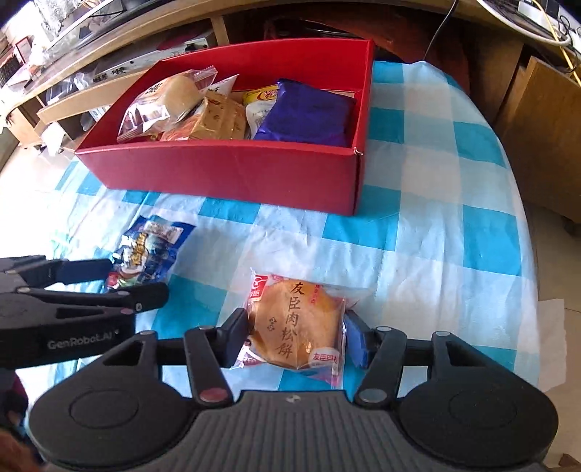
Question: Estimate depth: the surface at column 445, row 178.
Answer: 20.3 cm

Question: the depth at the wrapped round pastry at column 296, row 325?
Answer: 13.3 cm

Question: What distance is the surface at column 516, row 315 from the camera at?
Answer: 14.6 cm

